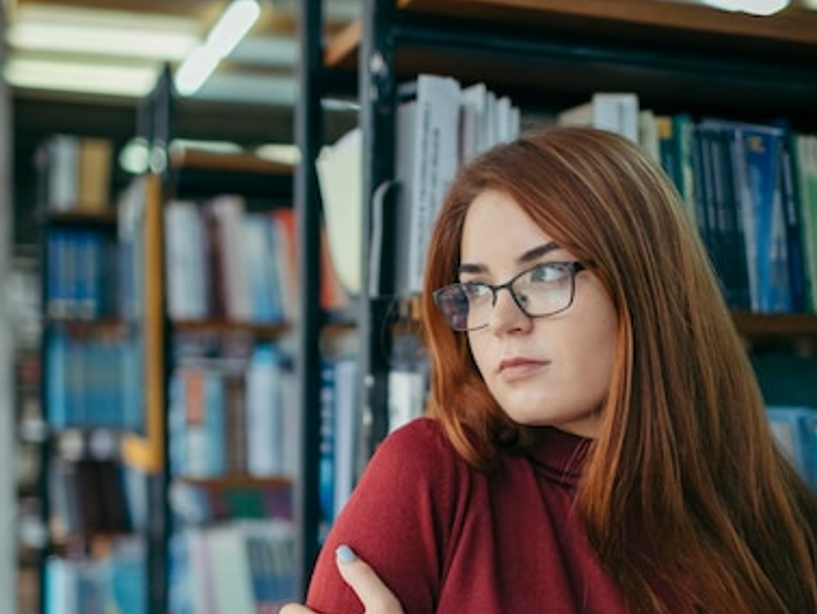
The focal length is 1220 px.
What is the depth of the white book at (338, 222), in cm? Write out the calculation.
Edges: (353, 128), (352, 296)
Actual size: about 25.2 cm
Size in pixels = sqrt((353 - 352)^2 + (296 - 128)^2) = 168 px
Distance = focal length * actual size / size in pixels = 1220 * 25.2 / 168 = 183.0 cm
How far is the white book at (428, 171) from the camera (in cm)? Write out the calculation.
Edges: (425, 74), (417, 295)
Actual size: about 29.2 cm
Size in pixels = sqrt((425 - 417)^2 + (295 - 74)^2) = 221 px
Distance = focal length * actual size / size in pixels = 1220 * 29.2 / 221 = 161.2 cm
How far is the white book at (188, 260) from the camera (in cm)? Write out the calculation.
Edges: (185, 200), (189, 321)
Actual size: about 33.3 cm
Size in pixels = sqrt((189 - 185)^2 + (321 - 200)^2) = 121 px
Distance = focal length * actual size / size in pixels = 1220 * 33.3 / 121 = 335.8 cm
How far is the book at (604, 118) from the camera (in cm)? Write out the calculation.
Edges: (559, 117), (639, 137)
Actual size: about 11.6 cm
Size in pixels = sqrt((639 - 559)^2 + (137 - 117)^2) = 82 px
Distance = focal length * actual size / size in pixels = 1220 * 11.6 / 82 = 172.6 cm
